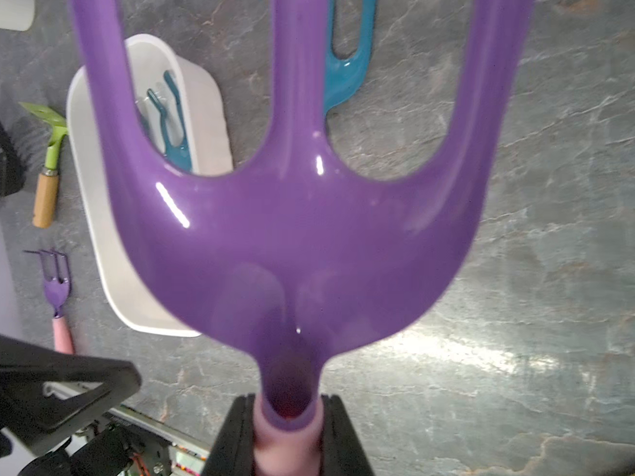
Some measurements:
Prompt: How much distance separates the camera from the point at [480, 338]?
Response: Looks like 25.9 cm.

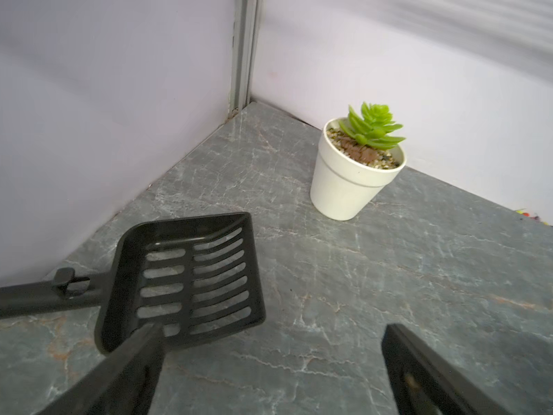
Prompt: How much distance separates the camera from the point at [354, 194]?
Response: Looks like 25.8 cm.

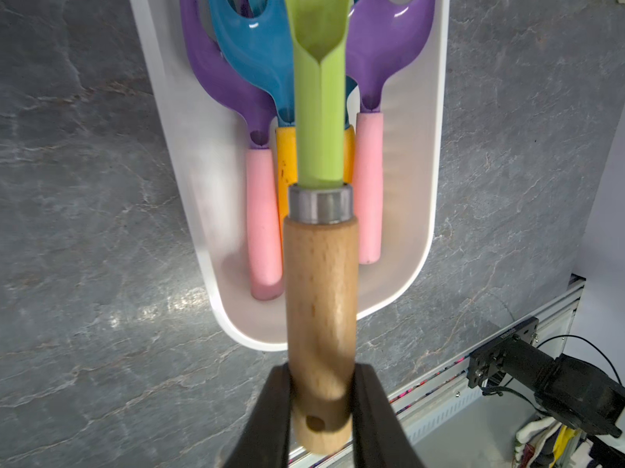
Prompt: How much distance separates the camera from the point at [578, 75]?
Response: Looks like 35.2 cm.

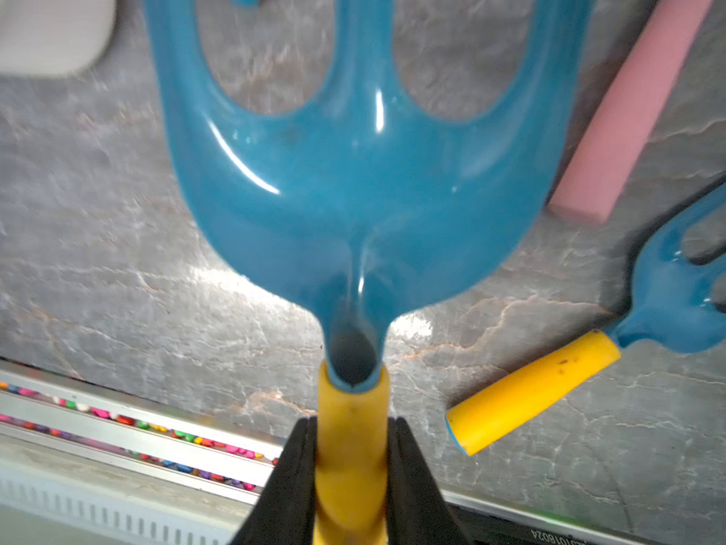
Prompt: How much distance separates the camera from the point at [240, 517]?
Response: Looks like 23.9 cm.

